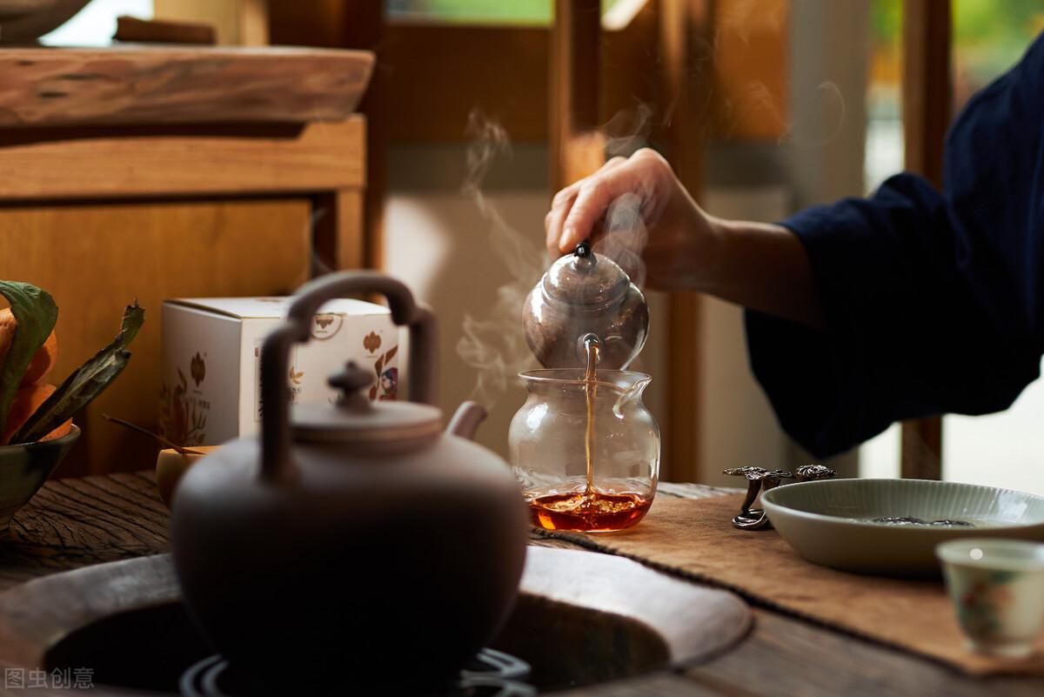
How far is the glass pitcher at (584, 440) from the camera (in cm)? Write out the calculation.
Edges: (583, 369), (583, 532)
True span ≈ 9.1 cm
Apparent span = 532 - 369 = 163 px
Focal length ≈ 2430 px
Depth = focal length × true span / apparent span = 2430 × 9.1 / 163 = 135.7 cm
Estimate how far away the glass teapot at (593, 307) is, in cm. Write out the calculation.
Edges: (585, 244), (585, 367)
True span ≈ 7.2 cm
Apparent span = 367 - 244 = 123 px
Depth = focal length × true span / apparent span = 2430 × 7.2 / 123 = 142.2 cm
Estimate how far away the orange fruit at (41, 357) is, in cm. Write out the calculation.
Edges: (55, 330), (21, 388)
True span ≈ 3.8 cm
Apparent span = √((55 - 21)² + (388 - 330)²) = 67 px
Depth = focal length × true span / apparent span = 2430 × 3.8 / 67 = 137.8 cm
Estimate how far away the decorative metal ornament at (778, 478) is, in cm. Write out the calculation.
Edges: (724, 474), (835, 471)
True span ≈ 6.3 cm
Apparent span = √((835 - 724)² + (474 - 471)²) = 111 px
Depth = focal length × true span / apparent span = 2430 × 6.3 / 111 = 137.9 cm
